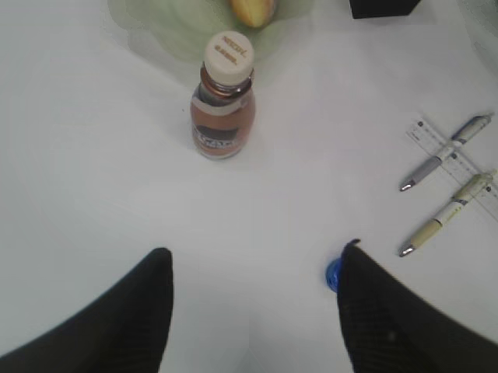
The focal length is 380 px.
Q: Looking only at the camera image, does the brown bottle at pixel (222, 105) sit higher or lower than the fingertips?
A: Higher
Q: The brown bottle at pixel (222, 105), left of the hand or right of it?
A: Left
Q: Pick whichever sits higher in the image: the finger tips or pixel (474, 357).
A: The finger tips
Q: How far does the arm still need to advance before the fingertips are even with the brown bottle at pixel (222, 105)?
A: Around 18.1 centimeters
